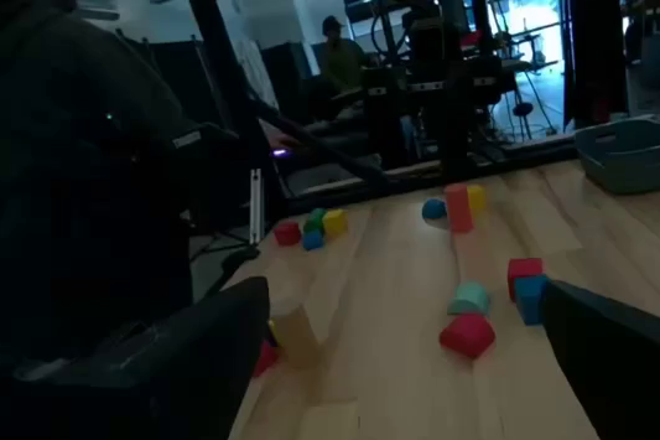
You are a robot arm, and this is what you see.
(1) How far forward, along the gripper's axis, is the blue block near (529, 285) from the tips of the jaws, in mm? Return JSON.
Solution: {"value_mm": 212}
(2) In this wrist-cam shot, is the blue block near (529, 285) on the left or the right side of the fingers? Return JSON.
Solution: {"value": "right"}
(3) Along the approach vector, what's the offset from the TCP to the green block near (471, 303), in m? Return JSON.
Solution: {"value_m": 0.227}
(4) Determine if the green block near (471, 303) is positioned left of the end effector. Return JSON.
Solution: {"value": false}
